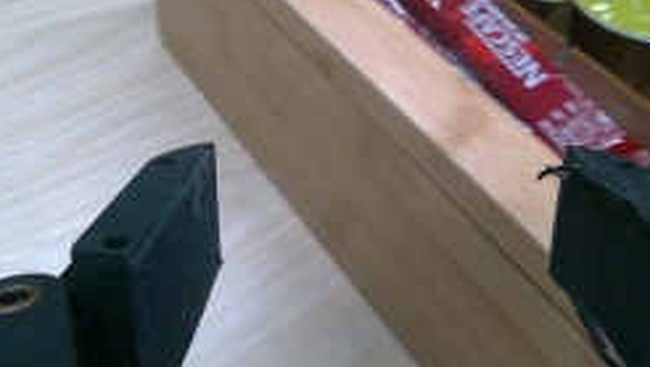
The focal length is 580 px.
camera distance the surface at (215, 106) minus the surface at (582, 194):
162 mm
camera-to-surface at (233, 257) distance:
210 mm
estimated 3D distance, the surface at (582, 194) to the surface at (328, 40):
87 mm
farther from viewpoint the surface at (204, 128) vs the surface at (254, 289):
The surface at (204, 128)
deeper of the surface at (328, 40) and the surface at (162, 40):
The surface at (162, 40)
